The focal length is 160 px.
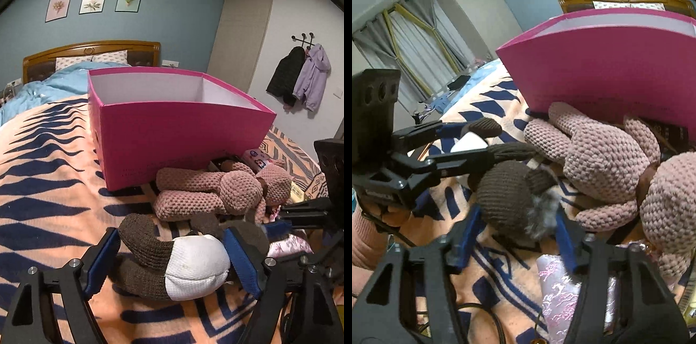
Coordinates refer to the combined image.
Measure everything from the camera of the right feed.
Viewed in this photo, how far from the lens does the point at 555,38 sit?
0.103 metres

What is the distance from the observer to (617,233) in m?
0.099

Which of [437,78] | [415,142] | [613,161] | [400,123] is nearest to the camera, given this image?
[613,161]

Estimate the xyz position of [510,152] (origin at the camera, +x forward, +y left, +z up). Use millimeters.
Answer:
(136, 11, 16)

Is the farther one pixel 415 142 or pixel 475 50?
pixel 475 50

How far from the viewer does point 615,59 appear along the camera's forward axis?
0.090 m

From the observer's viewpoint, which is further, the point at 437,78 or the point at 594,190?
the point at 437,78

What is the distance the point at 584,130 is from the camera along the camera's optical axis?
0.104 meters

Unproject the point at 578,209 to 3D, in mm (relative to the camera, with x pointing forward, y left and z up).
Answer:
(123, -44, -30)

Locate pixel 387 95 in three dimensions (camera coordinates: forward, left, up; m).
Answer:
(0.112, 0.144, 0.080)

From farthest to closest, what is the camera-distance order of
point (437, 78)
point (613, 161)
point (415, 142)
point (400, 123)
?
1. point (437, 78)
2. point (400, 123)
3. point (415, 142)
4. point (613, 161)

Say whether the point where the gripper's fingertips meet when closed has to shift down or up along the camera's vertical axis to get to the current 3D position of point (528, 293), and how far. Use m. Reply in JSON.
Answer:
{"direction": "down", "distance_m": 0.059}

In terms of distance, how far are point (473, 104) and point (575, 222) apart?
355 mm

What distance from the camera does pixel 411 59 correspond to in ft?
4.730

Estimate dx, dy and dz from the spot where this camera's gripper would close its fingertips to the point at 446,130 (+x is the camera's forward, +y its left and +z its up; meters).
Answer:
(0.046, 0.088, 0.082)

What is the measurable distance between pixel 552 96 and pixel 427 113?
2.023 m

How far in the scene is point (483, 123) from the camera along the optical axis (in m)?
0.174

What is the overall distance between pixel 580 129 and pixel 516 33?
2917 millimetres

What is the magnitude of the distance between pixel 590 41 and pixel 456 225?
0.537ft

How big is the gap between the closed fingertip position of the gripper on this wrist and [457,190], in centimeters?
10.5

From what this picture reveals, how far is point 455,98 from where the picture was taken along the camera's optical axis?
0.910 meters

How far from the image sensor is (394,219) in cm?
14.5

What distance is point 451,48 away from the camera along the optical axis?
1.759 m

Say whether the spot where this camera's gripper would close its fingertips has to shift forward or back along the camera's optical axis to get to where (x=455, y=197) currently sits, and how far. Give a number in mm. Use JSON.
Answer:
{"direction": "forward", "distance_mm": 61}

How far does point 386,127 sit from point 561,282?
0.676 feet

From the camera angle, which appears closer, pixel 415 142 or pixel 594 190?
pixel 594 190

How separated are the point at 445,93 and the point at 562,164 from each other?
2.387 m
